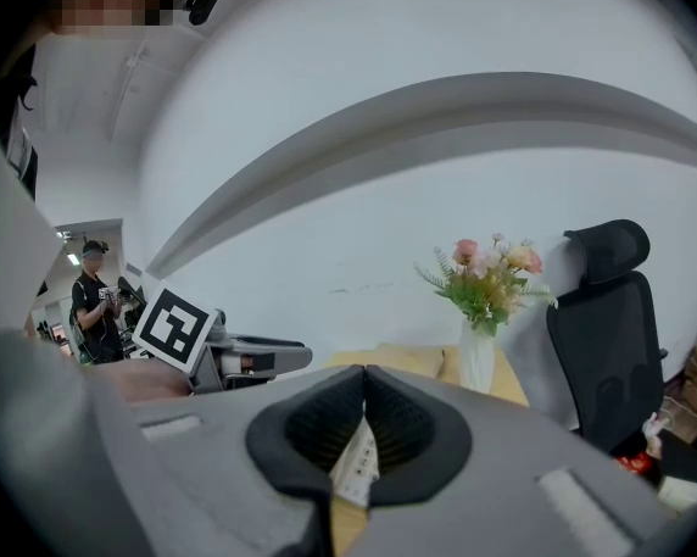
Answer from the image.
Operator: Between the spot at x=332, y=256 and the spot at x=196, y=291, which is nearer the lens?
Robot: the spot at x=332, y=256
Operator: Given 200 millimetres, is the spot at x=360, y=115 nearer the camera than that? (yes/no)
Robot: no
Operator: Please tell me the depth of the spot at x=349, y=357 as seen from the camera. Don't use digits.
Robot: six hundred sixty-seven millimetres
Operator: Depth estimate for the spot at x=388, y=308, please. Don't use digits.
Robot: six hundred twenty-one millimetres
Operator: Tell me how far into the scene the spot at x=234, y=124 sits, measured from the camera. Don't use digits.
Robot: five hundred forty-six millimetres
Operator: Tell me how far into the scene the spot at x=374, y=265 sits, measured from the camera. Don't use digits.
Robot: six hundred nine millimetres
